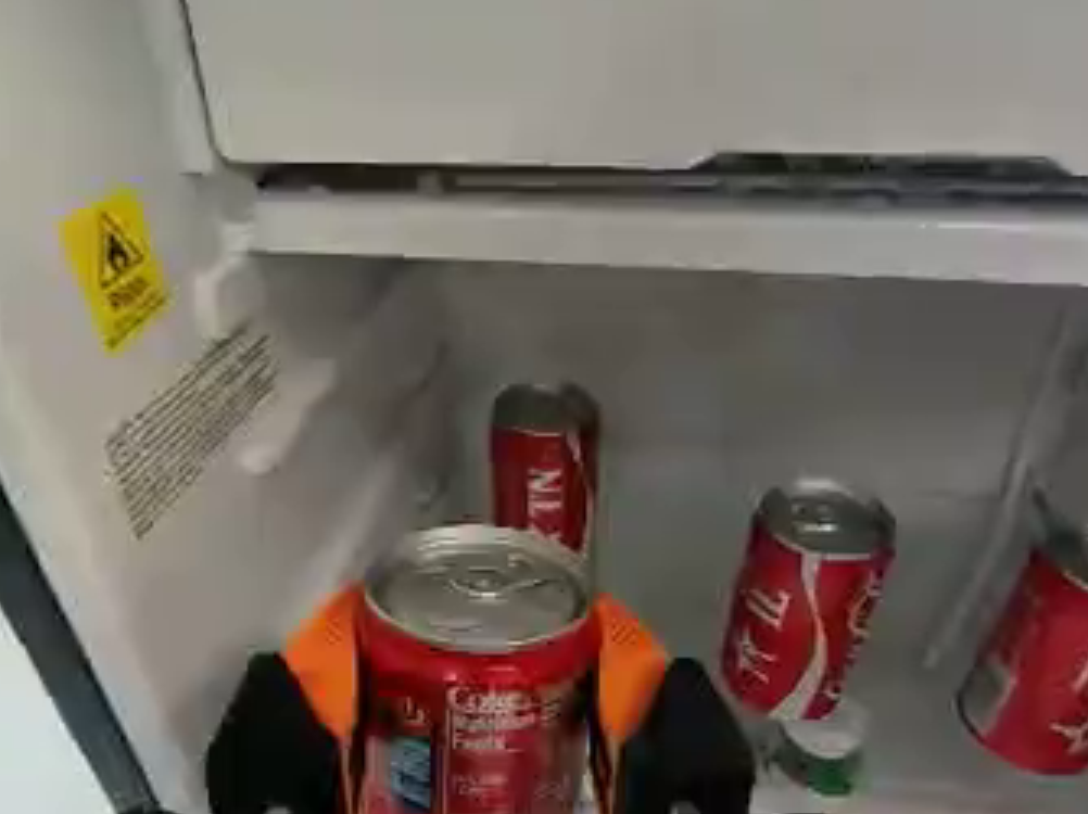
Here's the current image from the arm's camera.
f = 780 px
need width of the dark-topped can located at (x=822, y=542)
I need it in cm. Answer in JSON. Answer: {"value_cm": 5.7}
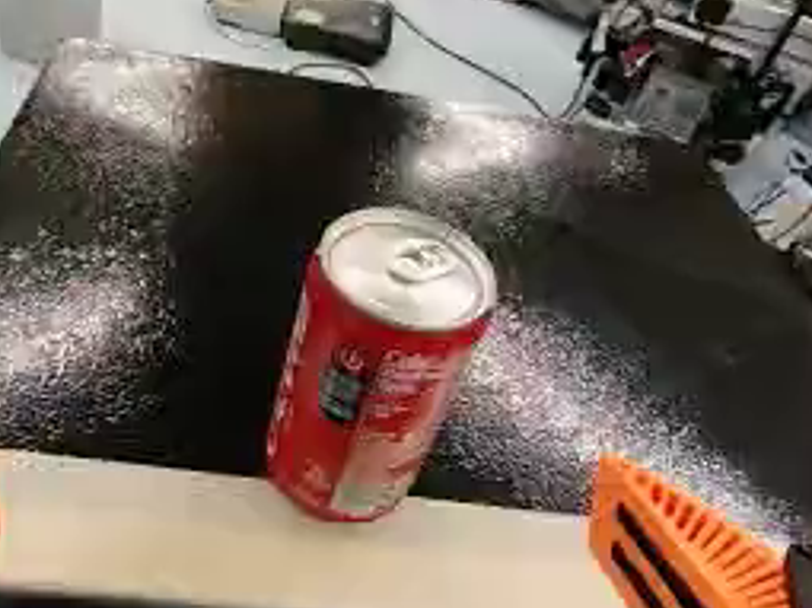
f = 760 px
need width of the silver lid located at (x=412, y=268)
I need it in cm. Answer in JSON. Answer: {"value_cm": 5.4}
